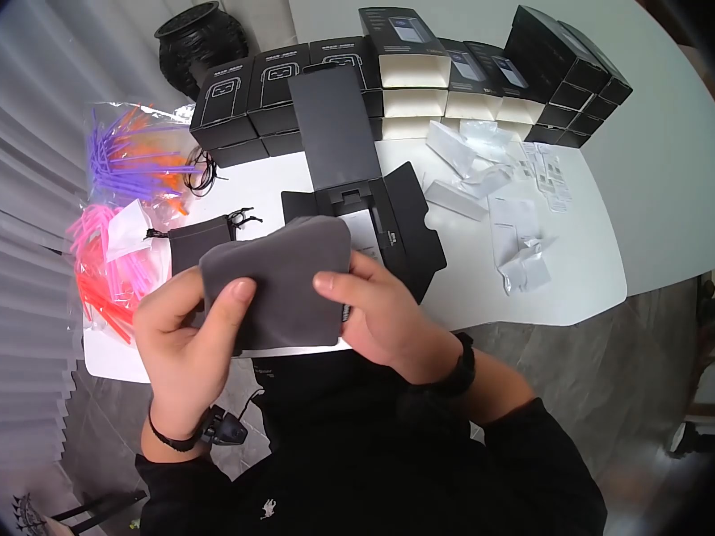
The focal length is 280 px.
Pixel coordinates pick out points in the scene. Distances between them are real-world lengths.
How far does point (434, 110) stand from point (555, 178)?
282 mm

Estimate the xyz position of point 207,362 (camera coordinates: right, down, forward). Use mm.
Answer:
(-91, 58, 143)

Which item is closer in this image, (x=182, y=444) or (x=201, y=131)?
(x=182, y=444)

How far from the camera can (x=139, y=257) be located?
374 millimetres

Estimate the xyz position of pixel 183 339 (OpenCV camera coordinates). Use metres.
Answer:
(-0.106, 0.044, 0.140)

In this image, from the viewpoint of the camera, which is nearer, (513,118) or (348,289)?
(348,289)

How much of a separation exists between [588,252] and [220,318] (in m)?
0.590

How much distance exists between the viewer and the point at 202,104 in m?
0.336

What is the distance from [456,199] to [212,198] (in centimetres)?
40.5

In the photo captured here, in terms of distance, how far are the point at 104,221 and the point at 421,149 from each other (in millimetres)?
635

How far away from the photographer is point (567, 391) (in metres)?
1.007

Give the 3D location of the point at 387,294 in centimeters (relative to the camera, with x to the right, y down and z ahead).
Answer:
(2.4, 2.1, 21.5)

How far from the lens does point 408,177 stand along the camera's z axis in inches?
13.12

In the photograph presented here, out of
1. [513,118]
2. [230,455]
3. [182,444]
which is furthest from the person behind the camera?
[230,455]

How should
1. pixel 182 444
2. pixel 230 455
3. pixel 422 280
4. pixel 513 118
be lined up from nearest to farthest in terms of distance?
pixel 182 444
pixel 422 280
pixel 513 118
pixel 230 455

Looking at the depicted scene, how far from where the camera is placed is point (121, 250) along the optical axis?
34.5 centimetres

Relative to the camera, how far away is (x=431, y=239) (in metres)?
0.315

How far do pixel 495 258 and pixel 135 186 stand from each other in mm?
621

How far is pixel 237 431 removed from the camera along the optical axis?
21.2 centimetres

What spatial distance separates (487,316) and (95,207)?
0.763m

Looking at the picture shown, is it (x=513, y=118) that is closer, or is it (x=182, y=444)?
(x=182, y=444)

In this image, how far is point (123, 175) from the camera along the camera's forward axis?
35.0 centimetres

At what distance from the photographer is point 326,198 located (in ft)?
1.196
